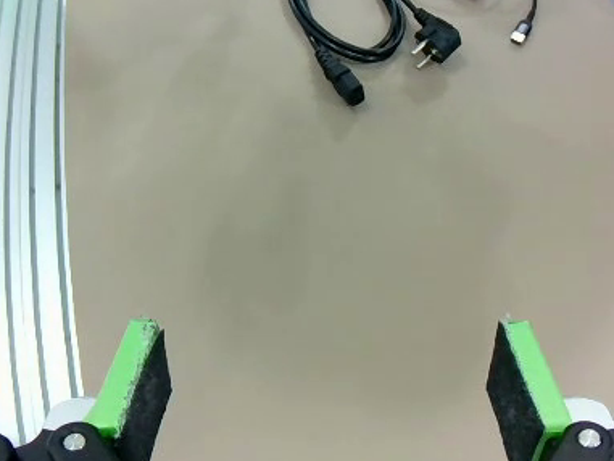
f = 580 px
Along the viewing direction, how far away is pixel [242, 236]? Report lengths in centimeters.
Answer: 42.6 cm
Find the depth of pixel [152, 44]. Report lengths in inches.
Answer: 19.4 in
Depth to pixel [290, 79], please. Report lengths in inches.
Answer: 19.1 in
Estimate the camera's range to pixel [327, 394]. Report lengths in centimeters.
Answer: 38.6 cm
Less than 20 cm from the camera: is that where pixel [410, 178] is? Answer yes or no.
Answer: no
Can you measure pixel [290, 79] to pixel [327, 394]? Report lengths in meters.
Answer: 0.262 m
